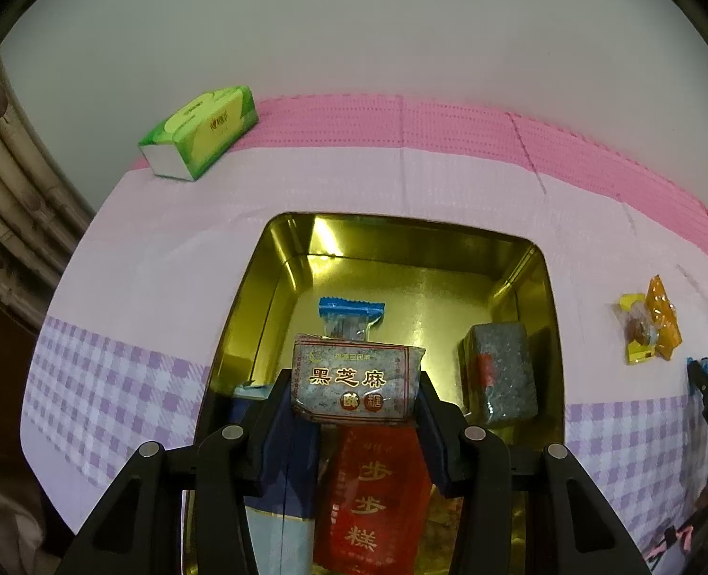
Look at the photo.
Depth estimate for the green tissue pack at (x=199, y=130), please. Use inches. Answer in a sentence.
Along the camera's viewing axis, the green tissue pack at (x=199, y=130) is 10.3 inches out.

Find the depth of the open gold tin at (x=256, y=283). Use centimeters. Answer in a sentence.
From the viewpoint of this photo, the open gold tin at (x=256, y=283) is 17.0 centimeters away.

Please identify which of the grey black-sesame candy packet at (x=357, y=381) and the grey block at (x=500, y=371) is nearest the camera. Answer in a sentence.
From the camera's viewpoint, the closer of the grey black-sesame candy packet at (x=357, y=381) and the grey block at (x=500, y=371) is the grey black-sesame candy packet.

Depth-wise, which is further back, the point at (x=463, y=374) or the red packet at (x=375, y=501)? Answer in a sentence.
Of the point at (x=463, y=374) and the red packet at (x=375, y=501), the more distant from the viewpoint is the point at (x=463, y=374).

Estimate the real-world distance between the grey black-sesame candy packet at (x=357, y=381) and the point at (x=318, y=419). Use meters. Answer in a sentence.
The direct distance between the grey black-sesame candy packet at (x=357, y=381) and the point at (x=318, y=419) works out to 0.020 meters.

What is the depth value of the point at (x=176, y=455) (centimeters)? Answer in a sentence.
The distance between the lens and the point at (x=176, y=455) is 6.4 centimeters.

